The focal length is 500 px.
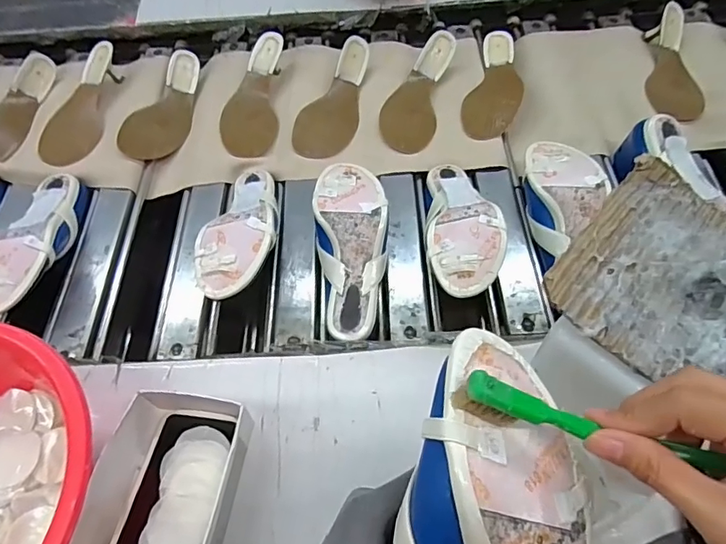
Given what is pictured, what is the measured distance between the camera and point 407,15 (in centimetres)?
87.4

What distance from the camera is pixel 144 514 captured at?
41.5cm

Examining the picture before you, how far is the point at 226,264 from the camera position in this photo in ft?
1.827

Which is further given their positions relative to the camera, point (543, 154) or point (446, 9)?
point (446, 9)

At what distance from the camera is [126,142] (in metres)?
0.726

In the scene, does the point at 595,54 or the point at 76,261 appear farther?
the point at 595,54

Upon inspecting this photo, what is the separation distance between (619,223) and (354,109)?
495 mm

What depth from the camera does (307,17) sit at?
2.847 ft

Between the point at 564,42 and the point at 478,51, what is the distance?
0.147 meters

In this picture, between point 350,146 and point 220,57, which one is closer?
point 350,146

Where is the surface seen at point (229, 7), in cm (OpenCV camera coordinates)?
(-23.9, -47.4, 88.7)

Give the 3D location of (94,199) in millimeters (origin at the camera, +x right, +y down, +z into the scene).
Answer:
(-378, -102, 699)

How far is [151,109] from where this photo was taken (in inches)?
30.56

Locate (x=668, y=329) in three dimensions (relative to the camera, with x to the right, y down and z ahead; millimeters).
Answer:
(206, 39, 336)

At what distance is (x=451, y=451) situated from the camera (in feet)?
0.750

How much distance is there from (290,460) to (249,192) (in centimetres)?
34.3

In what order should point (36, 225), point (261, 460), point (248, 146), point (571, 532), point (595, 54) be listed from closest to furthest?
point (571, 532)
point (261, 460)
point (36, 225)
point (248, 146)
point (595, 54)

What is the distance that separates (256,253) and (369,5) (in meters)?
0.565

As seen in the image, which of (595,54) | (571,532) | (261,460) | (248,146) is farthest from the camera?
(595,54)

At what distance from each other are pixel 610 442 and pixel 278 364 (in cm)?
34.9

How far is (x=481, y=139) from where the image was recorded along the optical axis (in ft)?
2.359

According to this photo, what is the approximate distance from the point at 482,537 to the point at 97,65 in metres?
0.877

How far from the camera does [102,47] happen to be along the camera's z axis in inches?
31.21
